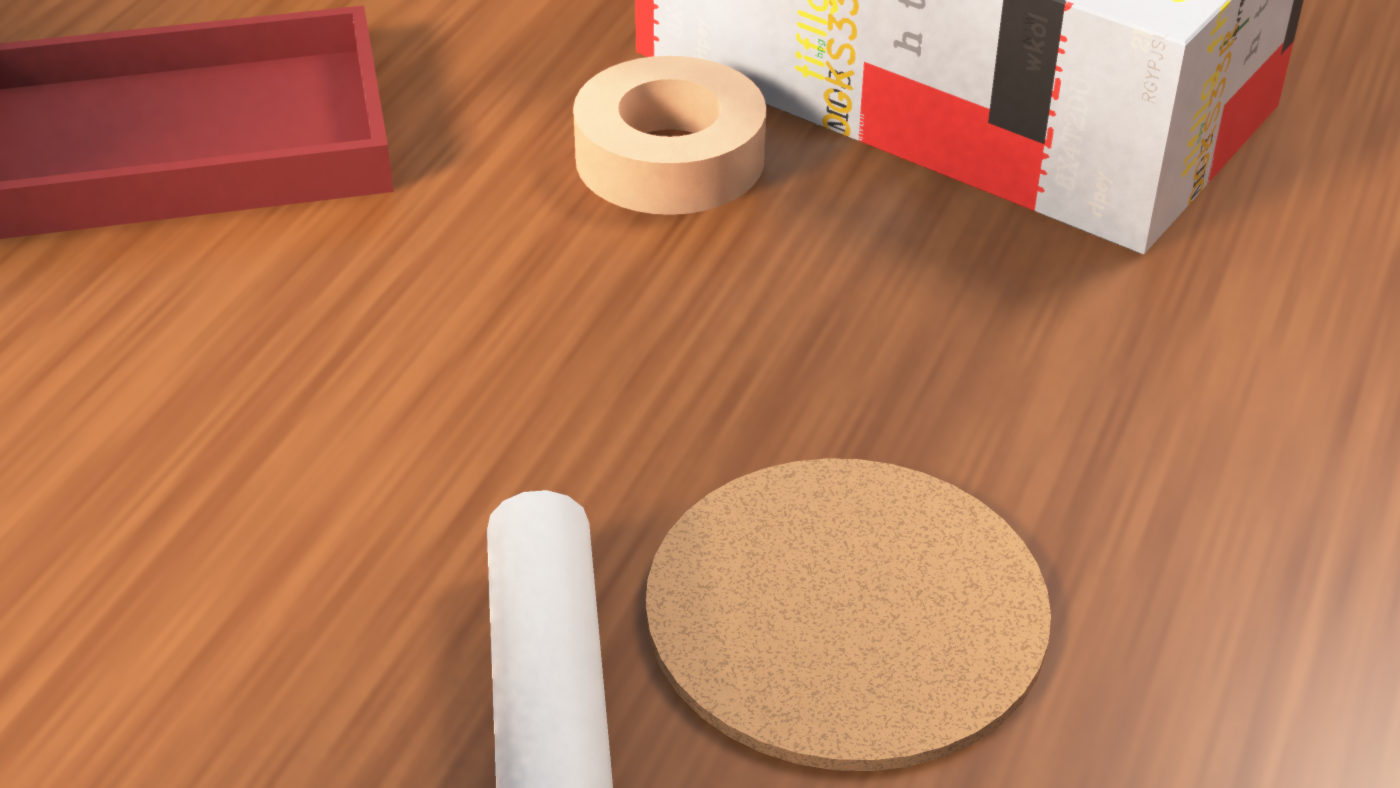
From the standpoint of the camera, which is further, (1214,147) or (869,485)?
(1214,147)

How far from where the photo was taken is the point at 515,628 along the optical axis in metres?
0.442

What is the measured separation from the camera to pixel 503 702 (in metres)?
0.430

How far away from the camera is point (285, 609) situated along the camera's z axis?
1.567 ft

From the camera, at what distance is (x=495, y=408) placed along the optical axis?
532 millimetres

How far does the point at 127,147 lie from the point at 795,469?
0.251 m

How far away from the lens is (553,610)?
0.444 meters

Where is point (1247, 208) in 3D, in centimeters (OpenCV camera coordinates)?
(16.8, -5.7, 60.2)

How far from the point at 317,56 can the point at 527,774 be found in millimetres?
326

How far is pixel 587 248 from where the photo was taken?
585mm

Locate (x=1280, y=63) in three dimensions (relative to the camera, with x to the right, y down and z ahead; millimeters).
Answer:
(185, -105, 624)

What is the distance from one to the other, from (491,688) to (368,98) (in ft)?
0.752

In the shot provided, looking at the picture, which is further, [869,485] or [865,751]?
[869,485]

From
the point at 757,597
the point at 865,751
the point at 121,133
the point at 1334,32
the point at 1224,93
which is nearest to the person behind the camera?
the point at 865,751

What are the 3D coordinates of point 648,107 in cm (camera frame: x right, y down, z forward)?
(-1.6, -9.1, 62.5)

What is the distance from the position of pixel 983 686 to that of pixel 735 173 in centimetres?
20.3

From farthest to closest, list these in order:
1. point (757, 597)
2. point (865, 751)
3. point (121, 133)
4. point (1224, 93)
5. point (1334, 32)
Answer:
point (1334, 32) → point (121, 133) → point (1224, 93) → point (757, 597) → point (865, 751)

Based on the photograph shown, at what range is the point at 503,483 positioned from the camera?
51.1cm

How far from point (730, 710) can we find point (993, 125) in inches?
8.80

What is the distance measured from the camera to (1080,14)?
55.0cm

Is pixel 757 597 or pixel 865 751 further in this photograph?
pixel 757 597

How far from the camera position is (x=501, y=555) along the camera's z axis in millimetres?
462

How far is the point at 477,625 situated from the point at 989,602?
4.88 inches
